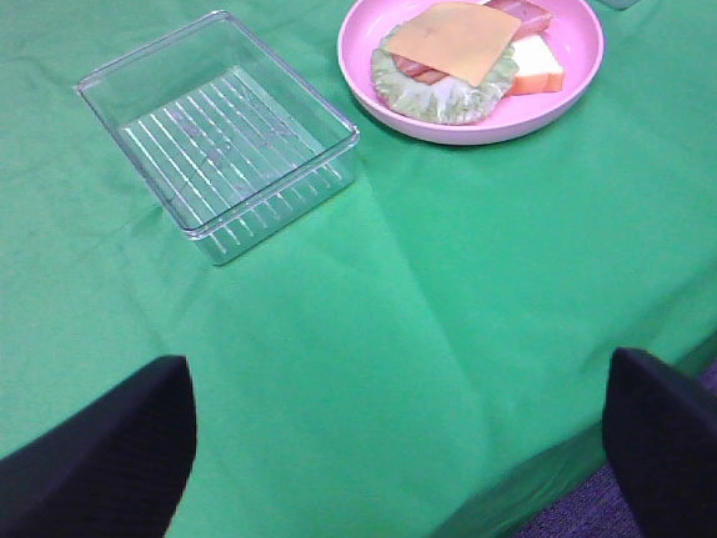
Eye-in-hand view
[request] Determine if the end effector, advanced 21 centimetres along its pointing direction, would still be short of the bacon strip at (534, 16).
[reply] yes
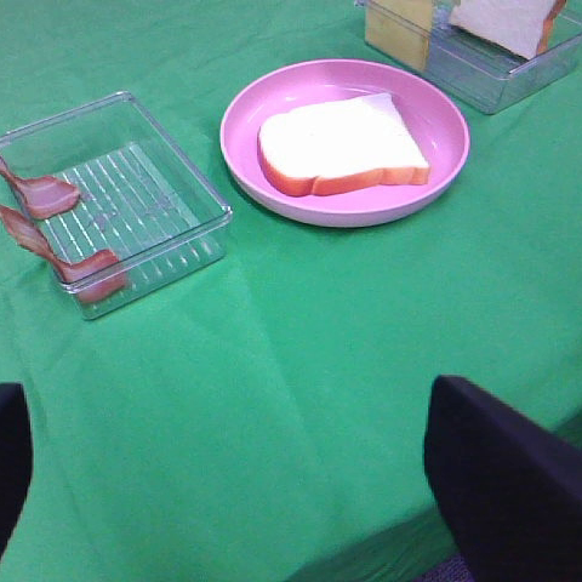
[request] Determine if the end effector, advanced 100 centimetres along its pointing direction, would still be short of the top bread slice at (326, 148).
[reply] no
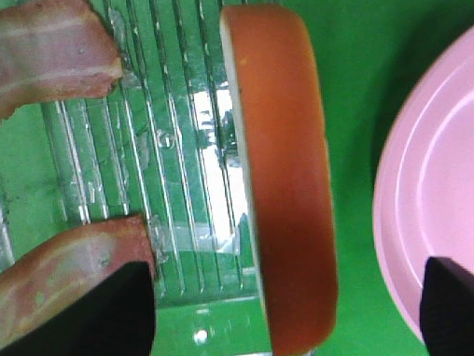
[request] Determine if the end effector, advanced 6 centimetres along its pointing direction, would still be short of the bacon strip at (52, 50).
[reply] yes
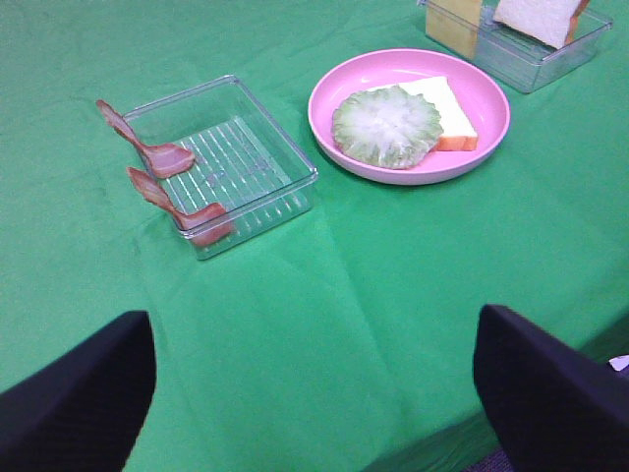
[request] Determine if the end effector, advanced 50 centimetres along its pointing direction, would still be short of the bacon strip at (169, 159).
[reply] no
